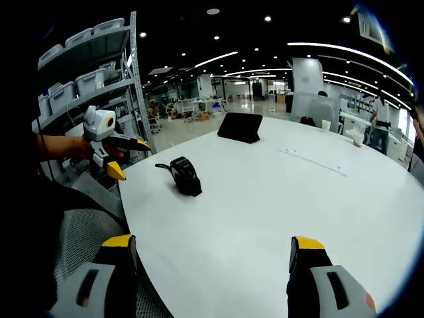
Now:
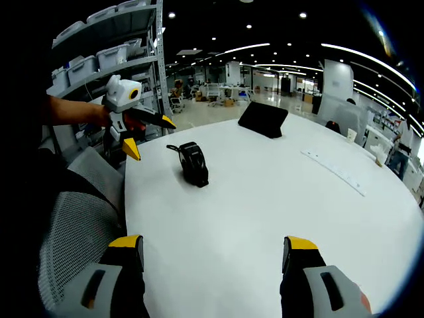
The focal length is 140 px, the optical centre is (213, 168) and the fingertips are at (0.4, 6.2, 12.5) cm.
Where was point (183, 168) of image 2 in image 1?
[176, 182]
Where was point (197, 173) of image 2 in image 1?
[190, 183]
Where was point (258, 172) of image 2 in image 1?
[244, 175]
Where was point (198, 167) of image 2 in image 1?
[190, 178]
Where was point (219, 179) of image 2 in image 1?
[210, 187]
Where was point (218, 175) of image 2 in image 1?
[209, 184]
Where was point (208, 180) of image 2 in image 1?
[201, 189]
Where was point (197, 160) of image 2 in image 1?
[189, 172]
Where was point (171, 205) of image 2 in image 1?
[172, 215]
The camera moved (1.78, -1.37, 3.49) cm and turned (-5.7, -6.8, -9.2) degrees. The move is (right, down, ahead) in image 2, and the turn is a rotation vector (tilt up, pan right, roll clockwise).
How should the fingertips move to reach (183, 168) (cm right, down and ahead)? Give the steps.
Same point in image 1: (176, 182)
Lens distortion: too large to triangulate
Depth by eye ≈ 36.1 cm
Right of the camera ≈ -7.9 cm
Down from the camera ≈ 0.1 cm
From the fingertips = (right, down, depth) - fingertips = (-7.9, 0.1, 36.1) - (0.4, 6.2, 12.5) = (-8.3, -6.1, 23.6) cm
Between the fingers? no
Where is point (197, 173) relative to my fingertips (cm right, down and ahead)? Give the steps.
Same point in image 1: (190, 183)
Lens distortion: small
With the camera's turn undone = (190, 183) rotated by (5.7, 6.8, 9.2) degrees = (206, 166)
Parallax in x = 206 - 197 = 9 px, too small to triangulate
Depth by eye ≈ 31.9 cm
Right of the camera ≈ -3.9 cm
Down from the camera ≈ 1.1 cm
From the fingertips = (right, down, depth) - fingertips = (-3.9, 1.1, 31.9) - (0.4, 6.2, 12.5) = (-4.3, -5.1, 19.4) cm
Between the fingers? no
